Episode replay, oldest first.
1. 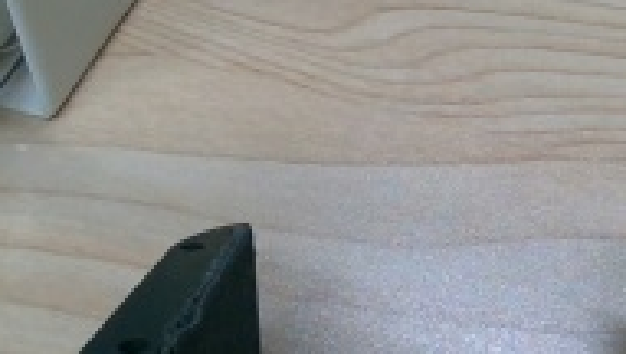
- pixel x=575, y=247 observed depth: 0.11 meters
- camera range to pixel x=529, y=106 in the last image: 0.13 meters
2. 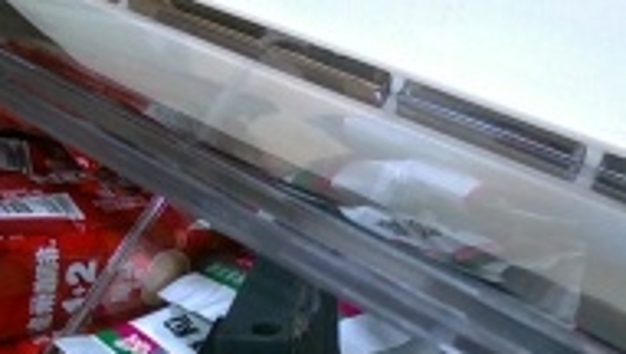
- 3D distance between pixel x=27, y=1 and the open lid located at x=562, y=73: 0.16 meters
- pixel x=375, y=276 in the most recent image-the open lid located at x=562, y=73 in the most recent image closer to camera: pixel x=375, y=276 in the most recent image
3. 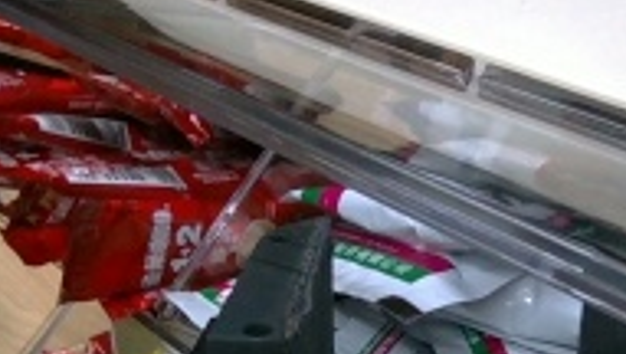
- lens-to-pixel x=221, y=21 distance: 0.22 meters
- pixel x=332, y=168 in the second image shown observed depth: 0.17 meters
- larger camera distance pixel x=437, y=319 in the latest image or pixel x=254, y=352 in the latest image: pixel x=437, y=319 in the latest image
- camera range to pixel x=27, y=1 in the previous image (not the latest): 0.22 meters
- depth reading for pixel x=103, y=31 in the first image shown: 0.14 meters
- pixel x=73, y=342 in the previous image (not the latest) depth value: 0.16 meters
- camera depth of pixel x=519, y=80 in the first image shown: 0.13 meters
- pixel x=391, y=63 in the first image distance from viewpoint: 0.14 meters
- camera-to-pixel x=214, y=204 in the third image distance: 0.19 meters
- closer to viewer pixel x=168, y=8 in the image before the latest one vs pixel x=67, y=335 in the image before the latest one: pixel x=67, y=335 in the image before the latest one
